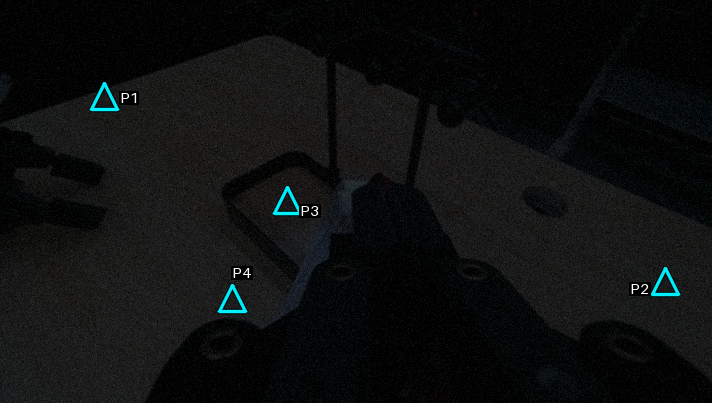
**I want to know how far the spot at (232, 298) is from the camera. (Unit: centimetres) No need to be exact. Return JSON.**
{"result_cm": 29}

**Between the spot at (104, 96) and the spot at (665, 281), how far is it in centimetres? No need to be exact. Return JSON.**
{"result_cm": 68}

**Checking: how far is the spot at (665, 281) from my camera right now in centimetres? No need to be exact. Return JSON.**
{"result_cm": 33}

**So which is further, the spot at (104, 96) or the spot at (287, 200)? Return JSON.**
{"result": "spot at (104, 96)"}

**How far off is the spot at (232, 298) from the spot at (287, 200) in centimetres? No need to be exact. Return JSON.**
{"result_cm": 11}

